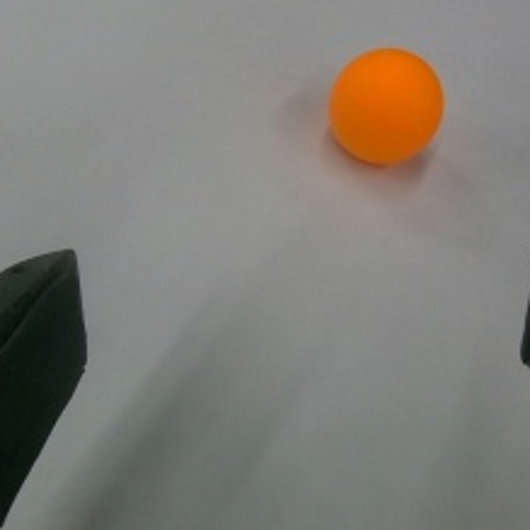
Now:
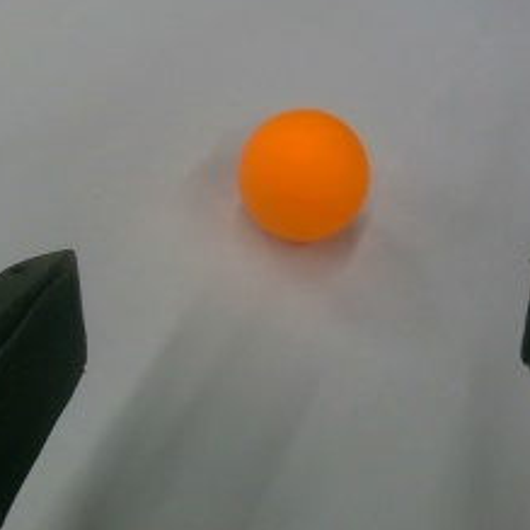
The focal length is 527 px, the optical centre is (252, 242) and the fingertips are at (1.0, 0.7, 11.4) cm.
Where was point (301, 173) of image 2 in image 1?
[388, 100]
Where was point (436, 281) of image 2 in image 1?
[493, 208]
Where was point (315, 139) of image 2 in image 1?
[400, 74]
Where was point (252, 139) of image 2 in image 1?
[346, 71]
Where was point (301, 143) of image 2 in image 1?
[387, 78]
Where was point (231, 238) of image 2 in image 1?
[316, 159]
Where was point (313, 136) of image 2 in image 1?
[398, 72]
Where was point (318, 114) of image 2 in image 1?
[404, 54]
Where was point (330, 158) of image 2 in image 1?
[411, 92]
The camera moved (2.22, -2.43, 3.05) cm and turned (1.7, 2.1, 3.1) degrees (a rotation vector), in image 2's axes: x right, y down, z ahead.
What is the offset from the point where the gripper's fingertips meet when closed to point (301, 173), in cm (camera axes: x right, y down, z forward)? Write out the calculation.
Same point in image 1: (388, 100)
Lens distortion: small
Without the rotation = (388, 100) rotated by (-1.7, -2.1, -3.1) degrees = (359, 111)
Shift in y = 111 - 173 = -62 px
Pixels from centre = 111 - 242 = -131 px
Depth = (focal length * move down - pixels from centre * move ahead) / shift = (527 * (-2.43) - (-131) * 3.05) / (-62) = (-1280.61 - (-399.55)) / (-62) = -881.06 / (-62) = 14.2 cm
Right of the camera = (x - centre x) * depth / focal length = (301 - 252) * 14.2 / 527 = 1.3 cm
Down from the camera = (y - centre y) * depth / focal length = (173 - 242) * 14.2 / 527 = -1.9 cm
From the fingertips = (right, down, depth) - fingertips = (1.3, -1.9, 14.2) - (1.0, 0.7, 11.4) = (0.3, -2.6, 2.8) cm
If I closed now, would that point be between the fingertips? no
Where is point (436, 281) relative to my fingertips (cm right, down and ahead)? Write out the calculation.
Same point in image 1: (493, 208)
Lens distortion: small
Without the rotation = (493, 208) rotated by (-1.7, -2.1, -3.1) degrees = (468, 212)
Shift in y = 212 - 281 = -69 px
Pixels from centre = 212 - 242 = -30 px
Depth = (focal length * move down - pixels from centre * move ahead) / shift = (527 * (-2.43) - (-30) * 3.05) / (-69) = (-1280.61 - (-91.5)) / (-69) = -1189.11 / (-69) = 17.2 cm
Right of the camera = (x - centre x) * depth / focal length = (436 - 252) * 17.2 / 527 = 6.0 cm
Down from the camera = (y - centre y) * depth / focal length = (281 - 242) * 17.2 / 527 = 1.3 cm
From the fingertips = (right, down, depth) - fingertips = (6.0, 1.3, 17.2) - (1.0, 0.7, 11.4) = (5.0, 0.6, 5.8) cm
If I closed now, would that point be between the fingertips? no
